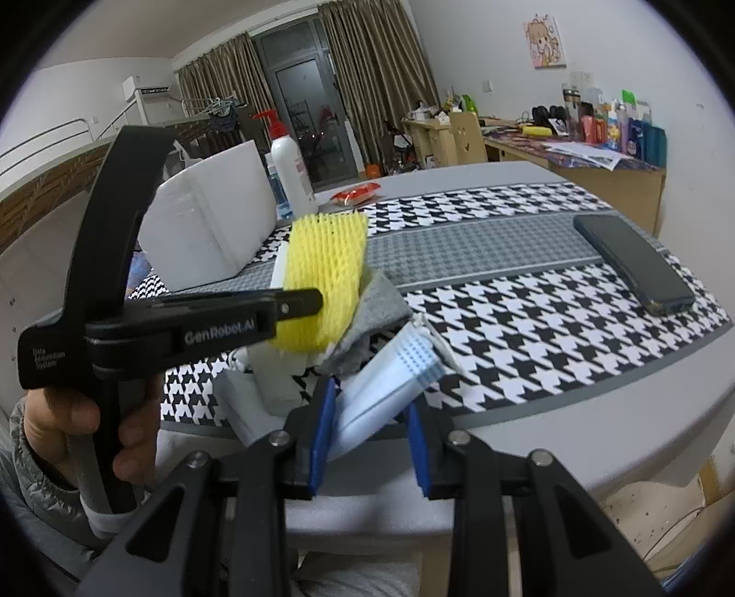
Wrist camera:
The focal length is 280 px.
**Question:** With the folded blue face mask at (391,377) as zero, what's the depth of the grey cloth at (377,312)?
**Answer:** Roughly 3.3 inches farther from the camera.

**Question:** closer to camera: the point at (363,490) or the houndstooth mat at (528,331)?
**Answer:** The closer one is the point at (363,490).

**Question:** What's the depth of the sleeve at (326,271) in this frame?
**Answer:** 7.6 inches, roughly.

**Question:** From this vantage point, how far off is the point at (504,192)?
**Answer:** It's about 14.3 inches away.

**Question:** Range to the point at (443,256)?
**Answer:** Its depth is about 10.3 inches.

**Question:** What's the depth to the point at (415,163)?
**Answer:** I'd say 93.0 inches.

